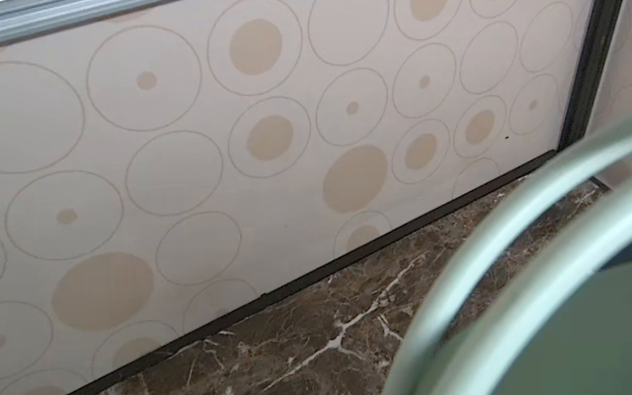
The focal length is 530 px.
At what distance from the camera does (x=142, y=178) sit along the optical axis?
0.594 meters

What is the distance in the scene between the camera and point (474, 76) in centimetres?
73.4

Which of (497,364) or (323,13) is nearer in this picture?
(497,364)

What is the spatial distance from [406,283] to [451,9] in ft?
1.121

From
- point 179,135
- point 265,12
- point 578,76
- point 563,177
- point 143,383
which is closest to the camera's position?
point 563,177

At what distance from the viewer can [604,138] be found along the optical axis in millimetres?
81

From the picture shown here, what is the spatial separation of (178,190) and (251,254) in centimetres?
14.7

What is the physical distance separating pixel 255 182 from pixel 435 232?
286mm

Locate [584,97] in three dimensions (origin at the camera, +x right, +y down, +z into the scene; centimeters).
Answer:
(45.2, -15.7, 84.1)

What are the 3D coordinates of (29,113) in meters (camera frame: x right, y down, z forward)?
(-0.245, -0.070, 0.504)

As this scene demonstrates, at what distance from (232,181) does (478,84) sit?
1.225 feet

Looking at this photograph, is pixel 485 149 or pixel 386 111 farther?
pixel 485 149

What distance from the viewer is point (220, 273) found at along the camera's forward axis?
0.719m

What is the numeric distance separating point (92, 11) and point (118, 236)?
0.253 m

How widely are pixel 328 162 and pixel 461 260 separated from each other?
61.3 centimetres

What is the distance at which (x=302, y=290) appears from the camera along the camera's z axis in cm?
74.0

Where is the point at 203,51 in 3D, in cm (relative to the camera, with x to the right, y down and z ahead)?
(-10.7, -13.5, 54.2)

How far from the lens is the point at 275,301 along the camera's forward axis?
0.754m

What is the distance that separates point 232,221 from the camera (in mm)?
684

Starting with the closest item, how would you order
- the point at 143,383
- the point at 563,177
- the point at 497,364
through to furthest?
the point at 497,364
the point at 563,177
the point at 143,383

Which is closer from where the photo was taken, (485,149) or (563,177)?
(563,177)

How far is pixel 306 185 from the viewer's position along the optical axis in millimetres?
708

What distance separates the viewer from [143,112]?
552 mm
